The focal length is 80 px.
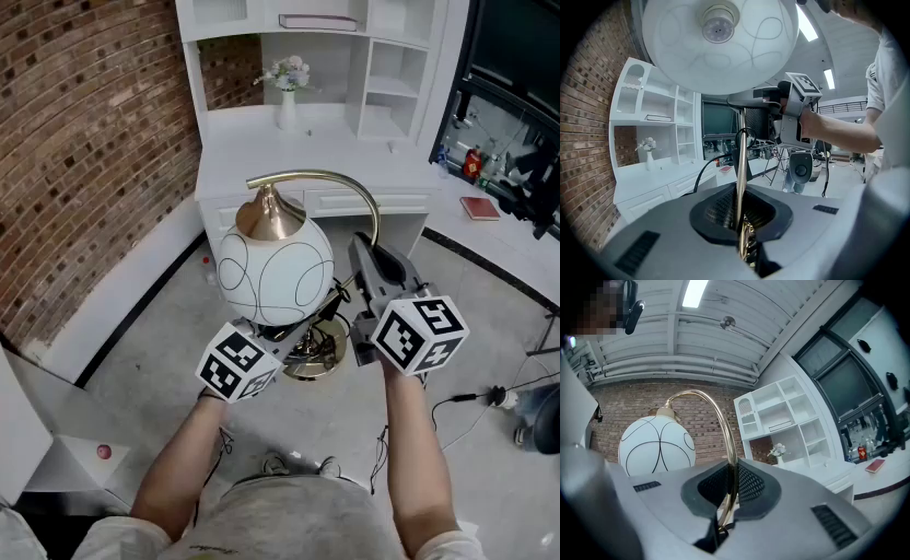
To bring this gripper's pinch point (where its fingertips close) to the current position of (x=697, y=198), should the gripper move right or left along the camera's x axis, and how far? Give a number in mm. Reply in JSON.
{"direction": "left", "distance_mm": 44}

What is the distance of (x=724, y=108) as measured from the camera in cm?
199.5

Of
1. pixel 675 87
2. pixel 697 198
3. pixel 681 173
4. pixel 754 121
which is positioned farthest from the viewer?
pixel 675 87

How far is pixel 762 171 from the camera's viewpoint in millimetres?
2050

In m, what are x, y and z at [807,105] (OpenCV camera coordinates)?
(0.141, -0.070, 0.125)

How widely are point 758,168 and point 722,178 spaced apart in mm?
1067

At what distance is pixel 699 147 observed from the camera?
132.7 centimetres

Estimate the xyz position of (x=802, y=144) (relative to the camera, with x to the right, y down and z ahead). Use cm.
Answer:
(10.2, 0.6, 10.8)

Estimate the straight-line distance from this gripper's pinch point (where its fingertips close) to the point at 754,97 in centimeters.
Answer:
13.4

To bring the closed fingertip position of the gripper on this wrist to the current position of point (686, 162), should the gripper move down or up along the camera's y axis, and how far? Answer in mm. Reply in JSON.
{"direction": "down", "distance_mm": 232}

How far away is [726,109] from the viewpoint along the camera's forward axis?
2.029 meters

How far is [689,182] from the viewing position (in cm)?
60.2

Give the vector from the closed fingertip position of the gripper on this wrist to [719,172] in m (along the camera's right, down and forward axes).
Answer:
(-0.331, 0.583, 1.425)

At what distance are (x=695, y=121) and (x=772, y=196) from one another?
4.811 ft

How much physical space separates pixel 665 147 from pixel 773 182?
6.895 ft

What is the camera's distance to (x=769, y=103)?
0.429 ft

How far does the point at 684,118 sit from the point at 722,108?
1025 mm

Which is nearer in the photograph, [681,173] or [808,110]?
[808,110]

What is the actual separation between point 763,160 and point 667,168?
7.078 ft

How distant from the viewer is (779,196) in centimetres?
6.3

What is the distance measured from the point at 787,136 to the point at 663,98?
4.068ft

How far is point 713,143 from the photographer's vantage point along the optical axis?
6.603 ft

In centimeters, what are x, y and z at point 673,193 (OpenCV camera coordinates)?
(-46.2, 38.7, 46.4)

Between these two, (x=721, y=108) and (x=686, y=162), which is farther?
(x=721, y=108)

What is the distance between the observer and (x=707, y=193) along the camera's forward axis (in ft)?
0.248

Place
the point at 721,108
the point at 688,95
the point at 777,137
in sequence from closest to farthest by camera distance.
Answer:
the point at 777,137
the point at 688,95
the point at 721,108

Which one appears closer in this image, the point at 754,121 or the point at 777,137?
the point at 777,137
